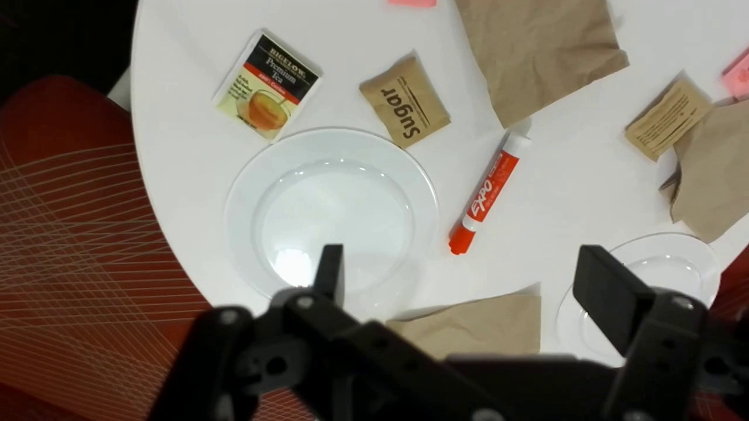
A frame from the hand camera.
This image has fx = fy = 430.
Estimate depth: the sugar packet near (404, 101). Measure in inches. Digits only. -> 13.0
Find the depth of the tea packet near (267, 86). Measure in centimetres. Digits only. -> 30.9
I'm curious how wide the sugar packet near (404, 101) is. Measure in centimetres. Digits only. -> 4.7
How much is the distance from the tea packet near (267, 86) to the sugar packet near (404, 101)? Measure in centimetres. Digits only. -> 10.2
